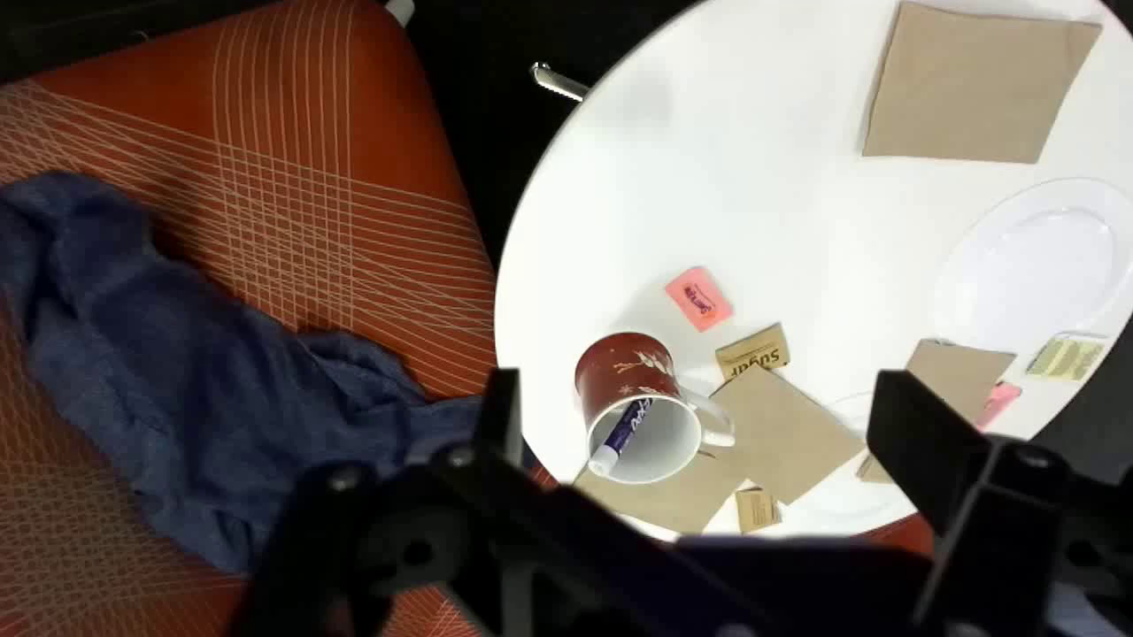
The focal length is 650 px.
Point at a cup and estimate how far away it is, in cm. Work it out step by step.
Pixel: (623, 372)
Edge pixels: (611, 336), (677, 471)
Size in pixels = sqrt((677 - 611)**2 + (471 - 336)**2) = 150 px
Real size ~ 12.6 cm
Distance = focal length * real size / size in pixels = 650 * 12.6 / 150 = 54.6 cm
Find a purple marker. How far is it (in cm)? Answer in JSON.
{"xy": [604, 458], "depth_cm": 50.7}
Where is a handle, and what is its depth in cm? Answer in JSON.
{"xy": [721, 439], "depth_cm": 53.8}
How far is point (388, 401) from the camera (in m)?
0.886
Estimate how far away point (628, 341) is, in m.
0.563
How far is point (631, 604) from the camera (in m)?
0.074
